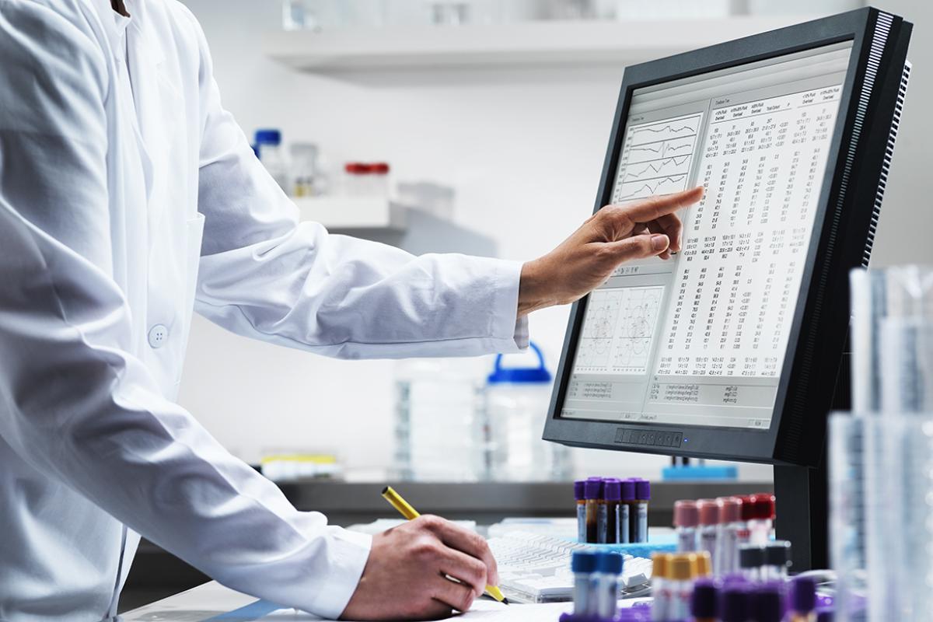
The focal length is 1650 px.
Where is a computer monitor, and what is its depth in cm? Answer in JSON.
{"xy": [738, 243], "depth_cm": 138.7}
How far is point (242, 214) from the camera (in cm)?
168.4
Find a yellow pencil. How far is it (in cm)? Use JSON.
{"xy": [415, 515], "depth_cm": 140.0}
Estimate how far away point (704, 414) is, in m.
1.380
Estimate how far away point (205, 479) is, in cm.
124.8
